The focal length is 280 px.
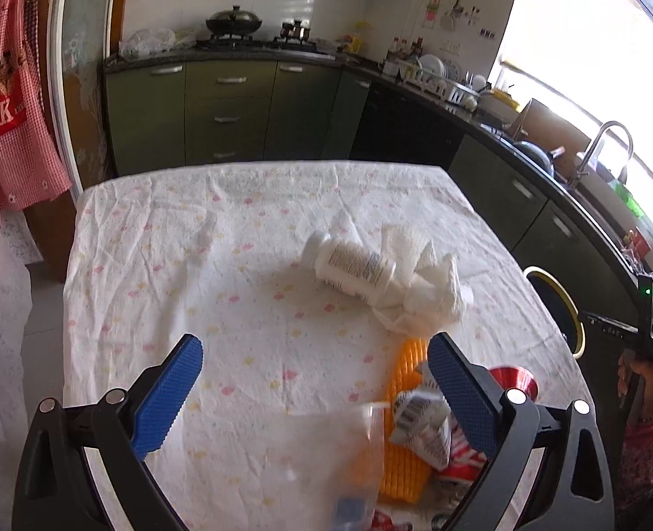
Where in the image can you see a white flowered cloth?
(242, 253)

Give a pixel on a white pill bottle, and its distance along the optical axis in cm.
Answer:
[350,264], 24.8 cm

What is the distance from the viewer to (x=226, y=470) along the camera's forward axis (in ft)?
0.474

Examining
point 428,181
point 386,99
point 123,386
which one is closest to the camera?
point 123,386

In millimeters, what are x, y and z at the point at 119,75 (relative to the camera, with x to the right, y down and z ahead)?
(-925, -866, 766)

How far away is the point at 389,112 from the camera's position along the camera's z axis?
3.806 feet

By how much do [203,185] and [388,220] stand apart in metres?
0.253

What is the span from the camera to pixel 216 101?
114.8 cm

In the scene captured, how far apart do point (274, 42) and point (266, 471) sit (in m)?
1.881

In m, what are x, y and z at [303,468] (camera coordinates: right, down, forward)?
(-0.014, 0.145, 0.160)

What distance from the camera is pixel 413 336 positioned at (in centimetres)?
24.9

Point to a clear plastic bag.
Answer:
(337, 457)

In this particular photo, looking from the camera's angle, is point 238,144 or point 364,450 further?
point 238,144

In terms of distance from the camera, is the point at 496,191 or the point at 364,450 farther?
the point at 496,191

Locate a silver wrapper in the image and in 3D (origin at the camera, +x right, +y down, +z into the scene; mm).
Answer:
[423, 420], at (67, 105, 160)

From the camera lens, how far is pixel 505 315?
1.025 feet

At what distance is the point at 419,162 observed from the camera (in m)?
1.115

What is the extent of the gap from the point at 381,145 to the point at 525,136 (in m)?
0.760

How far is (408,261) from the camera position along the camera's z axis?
267 mm

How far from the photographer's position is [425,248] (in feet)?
0.895

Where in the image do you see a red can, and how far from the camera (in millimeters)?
(515, 377), 176 millimeters

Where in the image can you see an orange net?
[405,457]

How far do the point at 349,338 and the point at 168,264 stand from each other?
19.0cm
